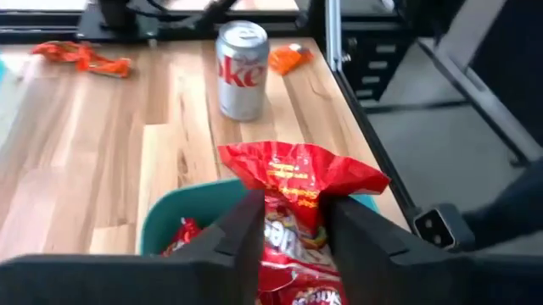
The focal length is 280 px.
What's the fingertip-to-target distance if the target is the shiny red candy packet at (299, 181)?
1.5 centimeters
